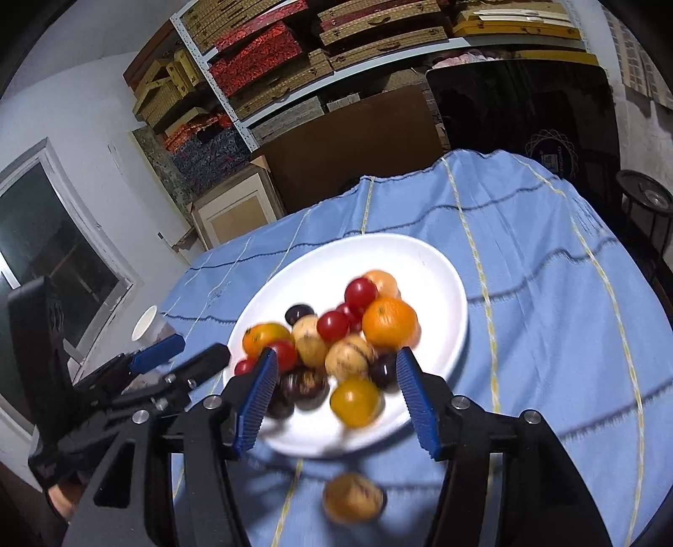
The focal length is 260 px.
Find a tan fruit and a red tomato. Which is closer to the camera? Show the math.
Tan fruit: pixel (349, 357), depth ≈ 19.5 cm
Red tomato: pixel (361, 293), depth ≈ 22.8 cm
Compare the depths: 19.5 < 22.8
Answer: tan fruit
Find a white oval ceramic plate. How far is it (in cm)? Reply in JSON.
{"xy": [316, 280], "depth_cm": 33.8}
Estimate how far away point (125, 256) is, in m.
1.075
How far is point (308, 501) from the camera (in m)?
0.156
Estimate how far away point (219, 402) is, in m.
0.073
